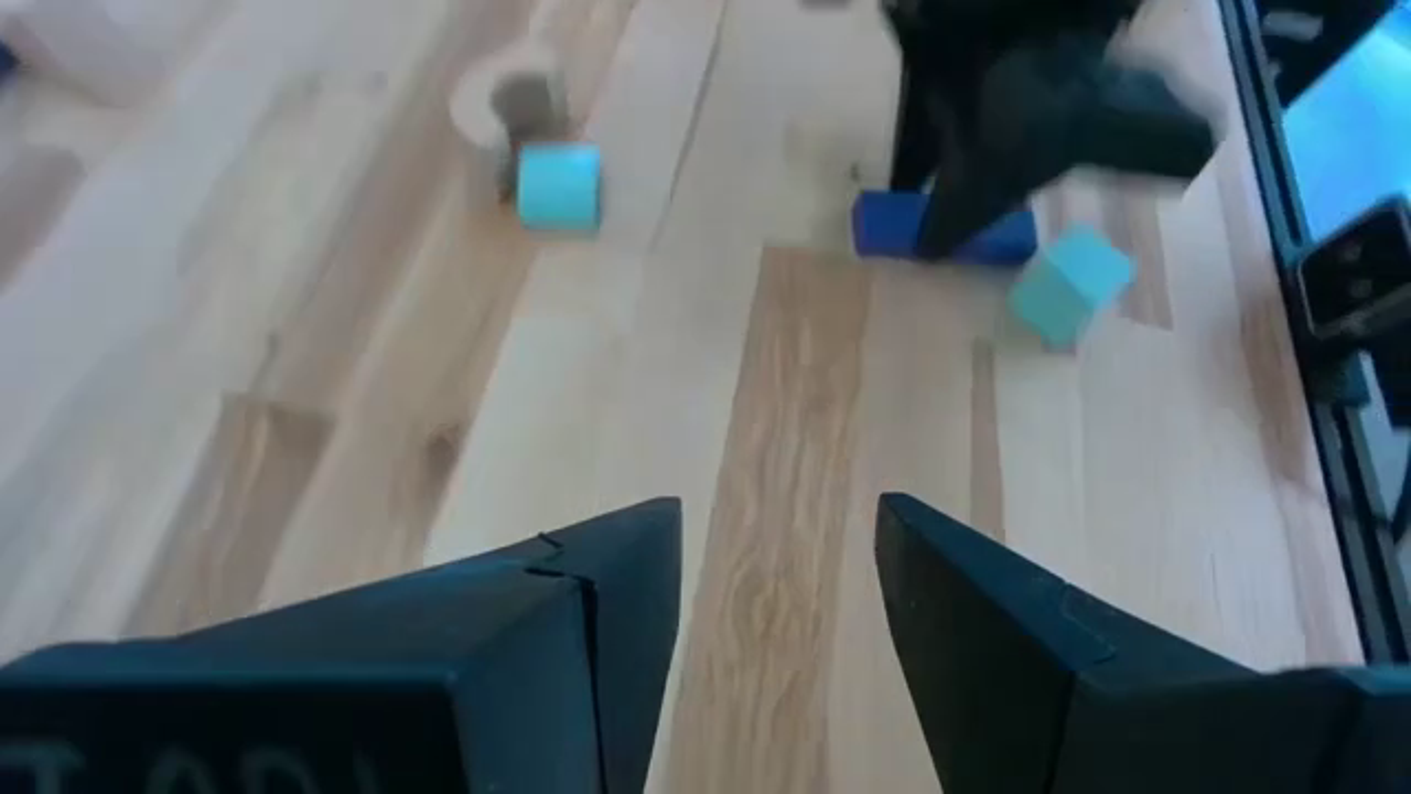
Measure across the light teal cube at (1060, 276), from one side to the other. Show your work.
True size ≈ 3.1 cm
Edges: (1036, 255), (1100, 310)
Size in pixels = √((1100 - 1036)² + (310 - 255)²) = 84 px
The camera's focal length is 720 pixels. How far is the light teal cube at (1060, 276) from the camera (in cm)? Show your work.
Distance = focal length · true size / size in pixels = 720 · 3.1 / 84 = 26.6 cm
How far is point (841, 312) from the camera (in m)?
0.287
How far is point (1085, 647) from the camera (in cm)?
6.1
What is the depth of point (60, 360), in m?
0.243
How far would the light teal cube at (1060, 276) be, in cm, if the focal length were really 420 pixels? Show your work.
Distance = focal length · true size / size in pixels = 420 · 3.1 / 84 = 15.5 cm
